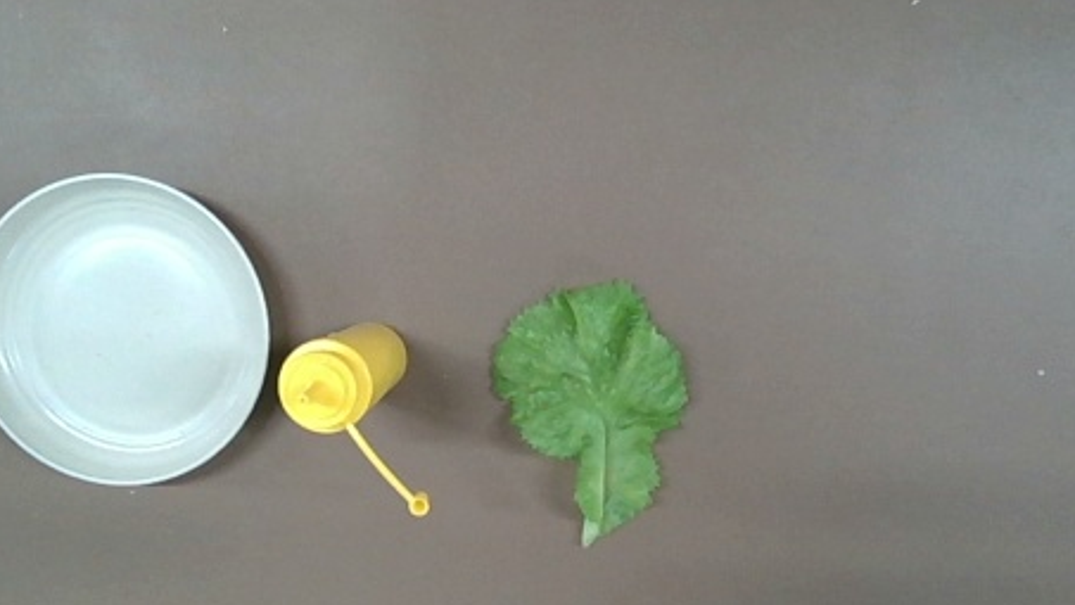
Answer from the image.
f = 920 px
Operator: Which side of the frame, left or right, is free of the yellow squeeze bottle seen at (338, 376)?
Robot: right
Operator: If a robot that mixes up left and right were told to grab the one on the left in this view, which of the green lettuce leaf or the yellow squeeze bottle seen at (338, 376) would it grab?
Robot: the green lettuce leaf
